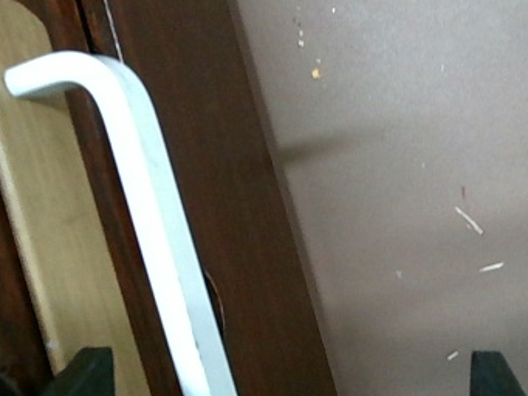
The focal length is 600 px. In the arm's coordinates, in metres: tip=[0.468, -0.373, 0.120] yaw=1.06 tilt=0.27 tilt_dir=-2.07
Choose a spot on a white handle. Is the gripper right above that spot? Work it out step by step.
White handle: pixel (116, 88)
Where the gripper would land: (384, 242)
Error right in the image ≈ -0.034 m
Error up in the image ≈ 0.077 m
Image right, in the arm's axes = (cos(yaw), sin(yaw)) = (cos(1.06), sin(1.06)) = (0.489, 0.872)
Image up, in the arm's axes = (-sin(yaw), cos(yaw)) = (-0.872, 0.489)
Move = error right × image right + error up × image up = -0.034 × (0.489, 0.872) + 0.077 × (-0.872, 0.489) = (-0.084, 0.008) m
Goal = tip + move = (0.468, -0.373) + (-0.084, 0.008) = (0.384, -0.365) m
Distance to move = √((-0.084)² + 0.008²) = 0.084 m
Lined up (within 0.02 m)? 0.084 ≥ 0.02, so no
